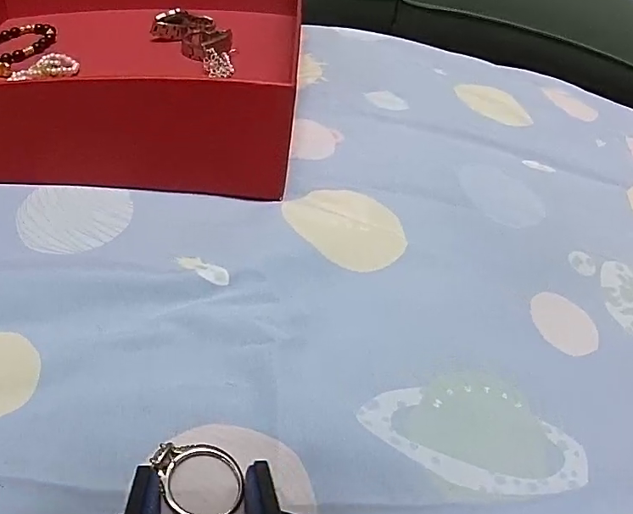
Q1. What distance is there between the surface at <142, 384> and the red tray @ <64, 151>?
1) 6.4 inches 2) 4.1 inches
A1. 2)

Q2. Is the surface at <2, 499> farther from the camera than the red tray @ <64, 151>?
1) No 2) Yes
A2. 1)

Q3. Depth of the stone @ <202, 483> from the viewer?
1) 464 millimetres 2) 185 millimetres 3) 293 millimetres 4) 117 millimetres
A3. 4)

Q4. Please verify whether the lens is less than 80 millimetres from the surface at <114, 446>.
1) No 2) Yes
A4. 1)

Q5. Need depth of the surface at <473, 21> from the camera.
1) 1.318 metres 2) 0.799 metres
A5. 2)

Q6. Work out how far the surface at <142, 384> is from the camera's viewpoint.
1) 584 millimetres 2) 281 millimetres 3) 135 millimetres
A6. 3)

